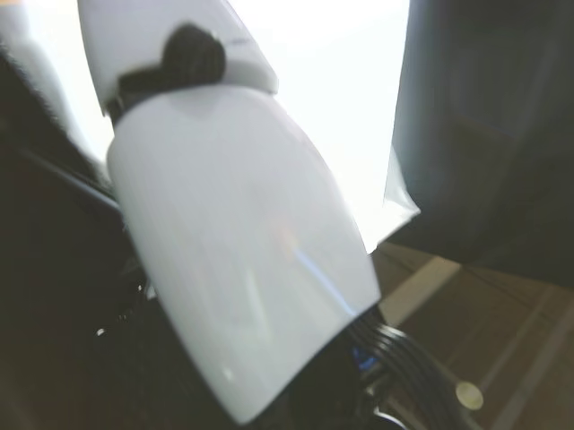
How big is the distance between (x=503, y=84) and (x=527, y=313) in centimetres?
277.7

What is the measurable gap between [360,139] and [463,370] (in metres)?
2.302

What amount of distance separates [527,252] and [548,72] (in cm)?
55.0

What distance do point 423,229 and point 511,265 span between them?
33.7 cm

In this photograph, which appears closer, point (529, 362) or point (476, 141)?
point (476, 141)

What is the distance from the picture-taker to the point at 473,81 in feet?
2.383

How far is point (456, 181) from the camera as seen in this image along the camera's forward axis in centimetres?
88.4

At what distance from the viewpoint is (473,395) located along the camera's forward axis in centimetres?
199.1

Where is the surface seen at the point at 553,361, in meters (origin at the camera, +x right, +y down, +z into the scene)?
(2.109, 1.000, 2.380)

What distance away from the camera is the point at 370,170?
28.08 inches

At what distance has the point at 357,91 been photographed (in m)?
0.573

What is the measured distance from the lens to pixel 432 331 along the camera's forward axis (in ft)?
8.065

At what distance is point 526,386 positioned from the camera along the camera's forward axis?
2201 millimetres

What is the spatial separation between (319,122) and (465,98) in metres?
0.448

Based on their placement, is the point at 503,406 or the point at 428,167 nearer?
the point at 428,167

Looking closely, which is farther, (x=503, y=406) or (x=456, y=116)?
(x=503, y=406)

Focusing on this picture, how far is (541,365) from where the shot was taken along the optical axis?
2.342m

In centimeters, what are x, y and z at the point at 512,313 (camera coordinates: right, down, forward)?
(197.7, 67.9, 267.7)

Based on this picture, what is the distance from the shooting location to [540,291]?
290.4 cm

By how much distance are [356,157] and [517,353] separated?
8.705 ft

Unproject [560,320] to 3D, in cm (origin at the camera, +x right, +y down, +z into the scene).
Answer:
(242.6, 74.0, 267.2)
